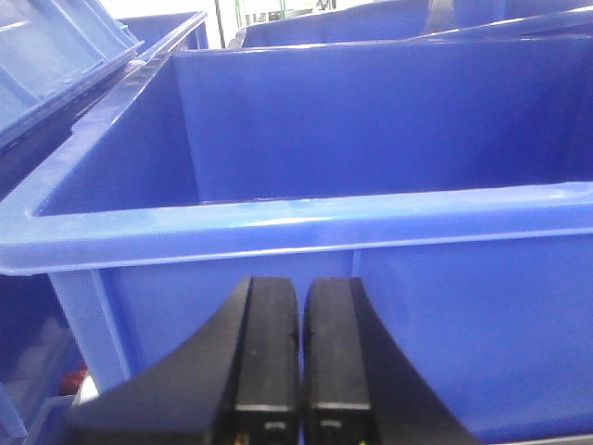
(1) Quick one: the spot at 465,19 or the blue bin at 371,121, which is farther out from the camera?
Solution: Farther: the spot at 465,19
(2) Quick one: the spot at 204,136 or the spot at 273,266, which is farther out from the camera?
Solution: Farther: the spot at 204,136
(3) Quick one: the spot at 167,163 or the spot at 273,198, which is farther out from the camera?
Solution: Farther: the spot at 273,198
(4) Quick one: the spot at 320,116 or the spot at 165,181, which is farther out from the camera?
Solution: Farther: the spot at 320,116
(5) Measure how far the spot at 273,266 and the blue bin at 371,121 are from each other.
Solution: Straight line: 13.8 inches.
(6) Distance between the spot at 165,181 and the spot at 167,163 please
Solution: They're about 0.7 inches apart.
